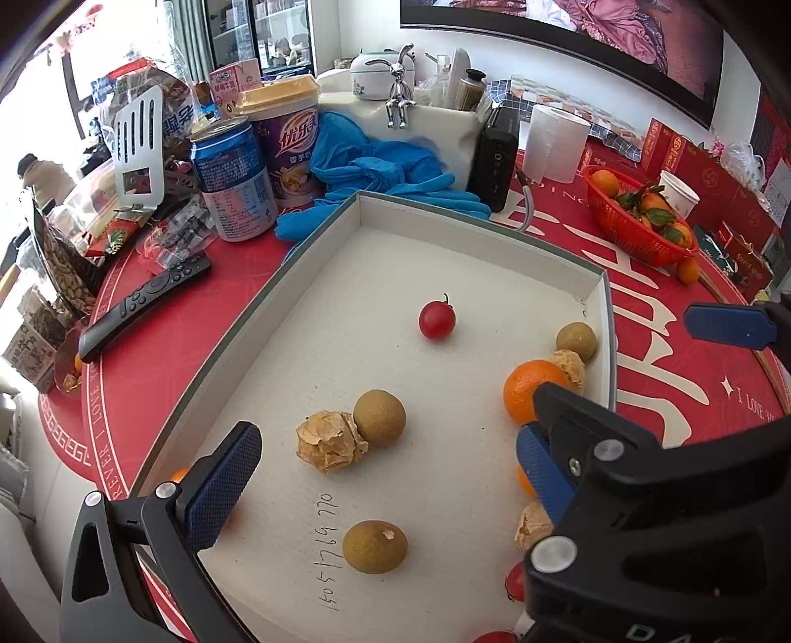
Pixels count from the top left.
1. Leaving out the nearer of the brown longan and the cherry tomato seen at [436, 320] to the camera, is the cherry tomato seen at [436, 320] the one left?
yes
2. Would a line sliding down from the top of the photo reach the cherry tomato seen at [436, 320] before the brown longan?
yes
